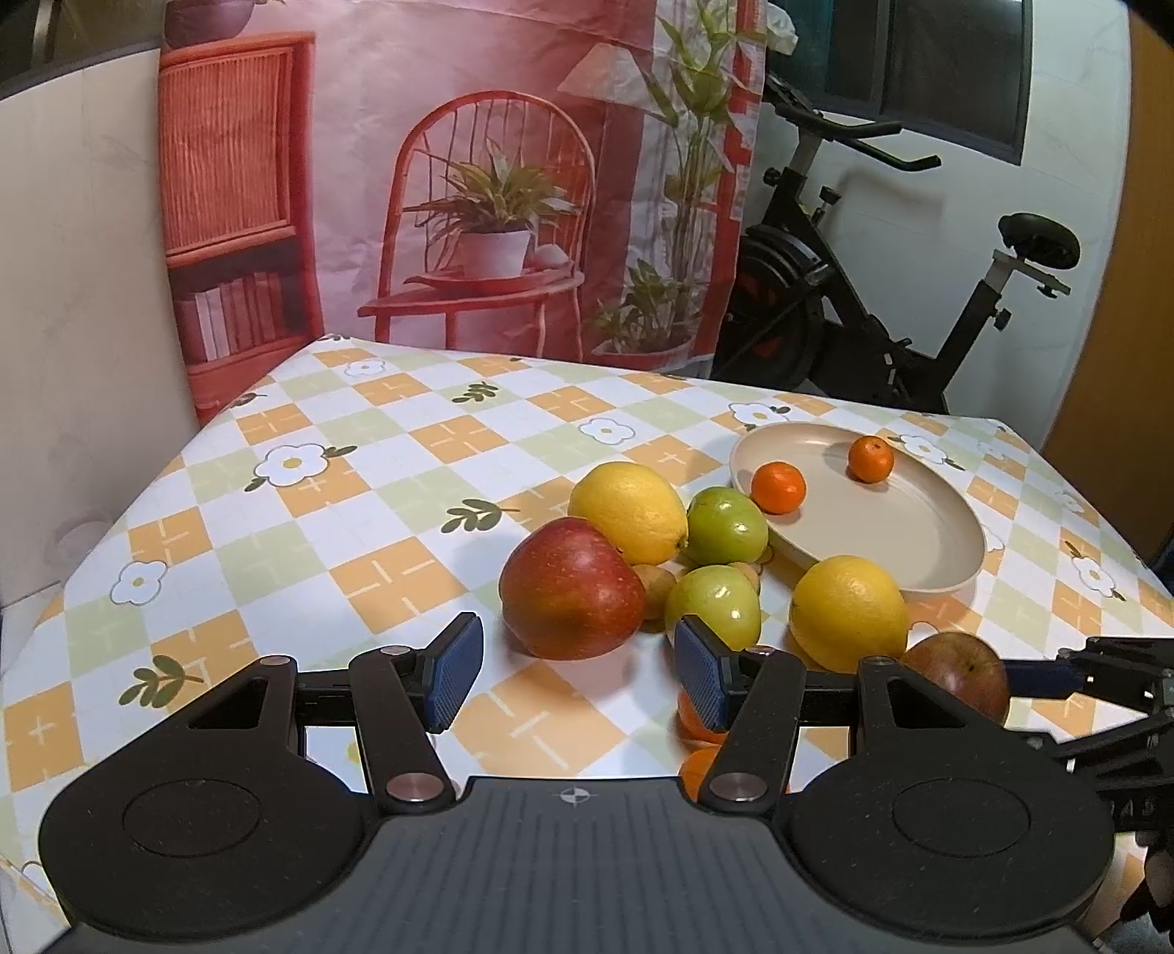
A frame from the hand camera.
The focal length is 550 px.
**the red apple at <572, 601> how wide
Answer in a sentence.**
I'd estimate 2 in.

**Depth of the tangerine at <776, 485> from the viewer? Answer in a sentence.**
It's 13 in away.

**I'm trying to tell which is farther from the camera, the red apple at <572, 601> or the exercise bike at <776, 339>. Answer in a sentence.**
The more distant is the exercise bike.

